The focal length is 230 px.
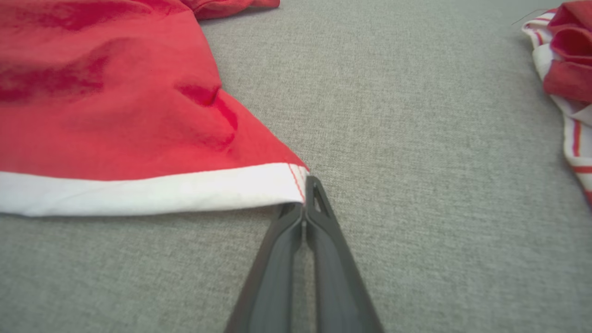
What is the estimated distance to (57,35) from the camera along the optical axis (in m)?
0.165

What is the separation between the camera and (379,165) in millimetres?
113

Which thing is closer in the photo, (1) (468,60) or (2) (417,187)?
(2) (417,187)

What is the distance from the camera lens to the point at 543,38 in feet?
0.512

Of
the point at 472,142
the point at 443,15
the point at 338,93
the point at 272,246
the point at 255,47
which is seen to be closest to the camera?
the point at 272,246

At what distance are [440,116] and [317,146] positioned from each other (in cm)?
7.3

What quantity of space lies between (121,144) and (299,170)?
0.306 ft

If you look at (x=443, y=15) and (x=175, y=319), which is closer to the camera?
(x=175, y=319)

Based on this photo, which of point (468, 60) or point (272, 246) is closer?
point (272, 246)

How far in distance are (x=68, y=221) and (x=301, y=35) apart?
0.195 meters

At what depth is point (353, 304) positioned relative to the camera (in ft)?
0.176

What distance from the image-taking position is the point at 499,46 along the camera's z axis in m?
0.170

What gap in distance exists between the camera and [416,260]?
0.296 feet

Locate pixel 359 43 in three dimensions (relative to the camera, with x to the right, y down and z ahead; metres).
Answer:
(0.050, -0.096, 0.177)

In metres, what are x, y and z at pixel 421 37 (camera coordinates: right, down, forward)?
(0.102, -0.104, 0.181)

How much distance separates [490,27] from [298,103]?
0.652ft

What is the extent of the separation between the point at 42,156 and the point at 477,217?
0.214 meters

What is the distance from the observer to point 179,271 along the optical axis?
0.307ft

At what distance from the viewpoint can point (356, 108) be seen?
0.442ft

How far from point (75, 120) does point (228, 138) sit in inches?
3.49

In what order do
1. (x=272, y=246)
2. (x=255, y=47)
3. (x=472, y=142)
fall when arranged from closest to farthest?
(x=272, y=246) → (x=472, y=142) → (x=255, y=47)

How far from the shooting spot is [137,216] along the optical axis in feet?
0.350

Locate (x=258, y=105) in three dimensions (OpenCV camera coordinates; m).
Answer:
(-0.022, -0.037, 0.140)
